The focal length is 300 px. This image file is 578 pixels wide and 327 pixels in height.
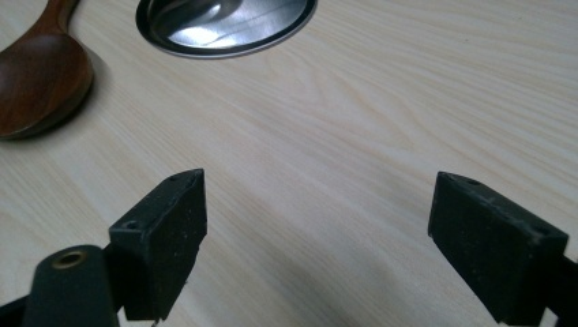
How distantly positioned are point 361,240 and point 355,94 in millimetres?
91

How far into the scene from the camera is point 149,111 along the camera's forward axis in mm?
185

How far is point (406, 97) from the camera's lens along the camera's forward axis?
17.9 centimetres

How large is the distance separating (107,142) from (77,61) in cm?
6.4

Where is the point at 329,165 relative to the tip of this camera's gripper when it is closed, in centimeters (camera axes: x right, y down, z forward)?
(1.3, -0.5, 4.5)

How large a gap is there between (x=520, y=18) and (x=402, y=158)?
0.16m

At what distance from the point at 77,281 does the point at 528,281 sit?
0.292 feet

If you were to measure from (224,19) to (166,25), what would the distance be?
45 mm

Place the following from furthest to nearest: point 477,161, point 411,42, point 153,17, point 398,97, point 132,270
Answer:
point 153,17
point 411,42
point 398,97
point 477,161
point 132,270

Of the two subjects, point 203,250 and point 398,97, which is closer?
point 203,250

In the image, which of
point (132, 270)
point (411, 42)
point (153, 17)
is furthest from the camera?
point (153, 17)

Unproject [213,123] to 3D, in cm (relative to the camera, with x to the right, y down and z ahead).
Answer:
(-4.5, -2.4, 17.7)

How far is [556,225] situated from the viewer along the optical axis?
133mm

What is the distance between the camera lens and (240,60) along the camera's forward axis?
20.5cm

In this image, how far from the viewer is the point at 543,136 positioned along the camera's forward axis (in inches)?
6.27

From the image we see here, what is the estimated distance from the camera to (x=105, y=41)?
22.5 centimetres

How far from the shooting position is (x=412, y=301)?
12.1 centimetres

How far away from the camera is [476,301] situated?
12.0 cm

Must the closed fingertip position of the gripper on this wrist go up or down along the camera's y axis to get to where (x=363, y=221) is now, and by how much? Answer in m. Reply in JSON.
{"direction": "down", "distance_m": 0.021}

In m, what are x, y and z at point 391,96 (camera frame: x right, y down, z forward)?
(0.063, -0.041, 0.181)

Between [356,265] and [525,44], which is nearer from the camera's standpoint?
[356,265]

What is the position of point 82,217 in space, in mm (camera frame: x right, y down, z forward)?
(-105, 27, 149)

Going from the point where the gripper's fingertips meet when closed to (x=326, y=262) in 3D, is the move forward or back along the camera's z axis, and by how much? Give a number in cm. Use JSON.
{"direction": "forward", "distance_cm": 1.9}

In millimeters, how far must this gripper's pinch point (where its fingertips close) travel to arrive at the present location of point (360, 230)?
43

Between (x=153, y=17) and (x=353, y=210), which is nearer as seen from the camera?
(x=353, y=210)

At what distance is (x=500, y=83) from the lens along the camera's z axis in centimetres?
18.1

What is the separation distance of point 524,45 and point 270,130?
0.18 metres
